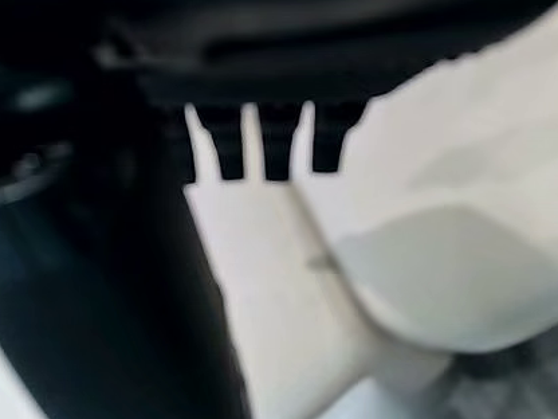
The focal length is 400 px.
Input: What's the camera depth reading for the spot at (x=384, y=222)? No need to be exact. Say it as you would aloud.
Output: twenty-nine centimetres
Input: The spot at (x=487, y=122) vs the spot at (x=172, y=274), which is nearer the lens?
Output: the spot at (x=172, y=274)
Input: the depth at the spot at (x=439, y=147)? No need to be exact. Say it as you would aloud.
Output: twenty-seven centimetres
